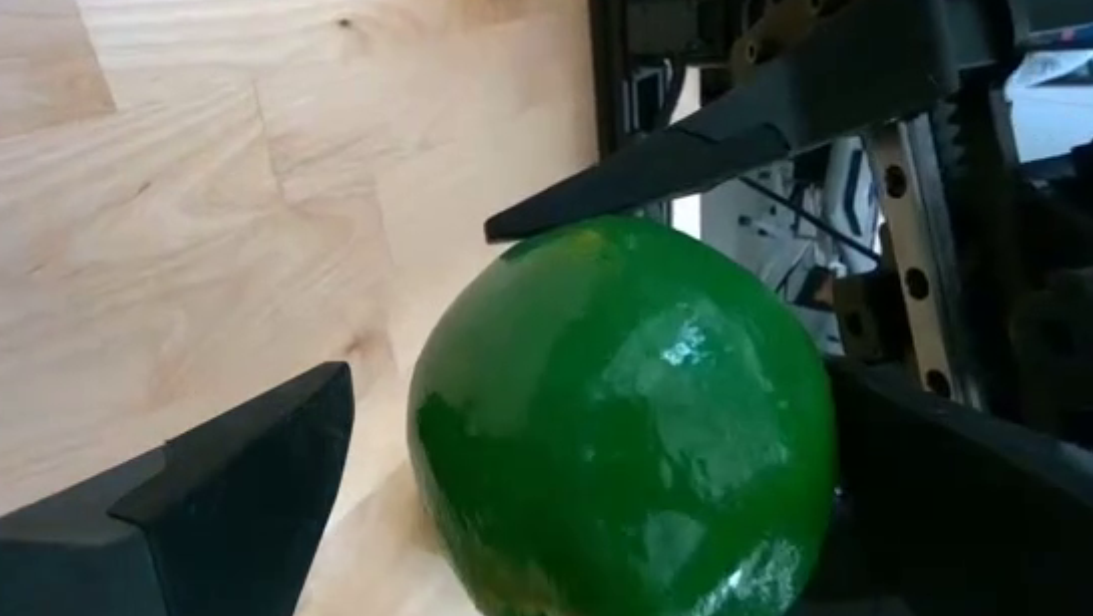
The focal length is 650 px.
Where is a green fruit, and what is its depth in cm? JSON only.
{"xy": [624, 438], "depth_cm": 7.9}
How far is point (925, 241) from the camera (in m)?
0.120
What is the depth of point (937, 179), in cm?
11.8
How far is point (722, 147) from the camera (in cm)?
11.0
